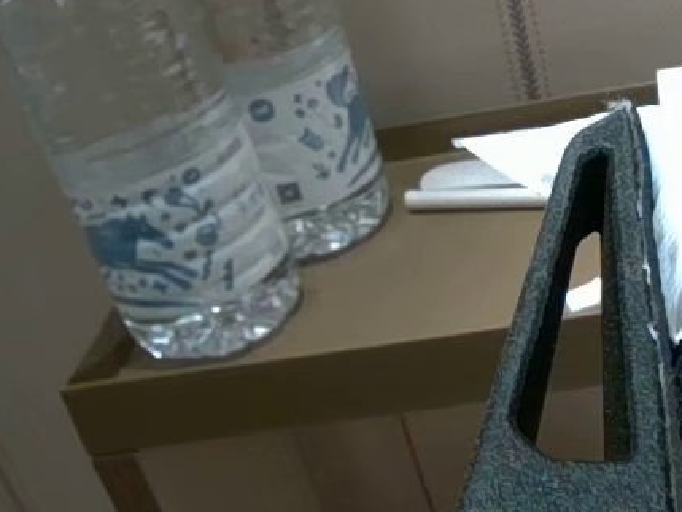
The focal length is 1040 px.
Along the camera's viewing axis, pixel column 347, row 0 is 511 mm out.
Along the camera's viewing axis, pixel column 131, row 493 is 424 mm out.
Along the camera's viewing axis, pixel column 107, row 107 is 374 mm out.
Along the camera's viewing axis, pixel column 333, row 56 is 433 mm out.
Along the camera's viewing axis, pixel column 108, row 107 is 374 mm out.
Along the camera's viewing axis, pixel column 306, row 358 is 371 mm out.
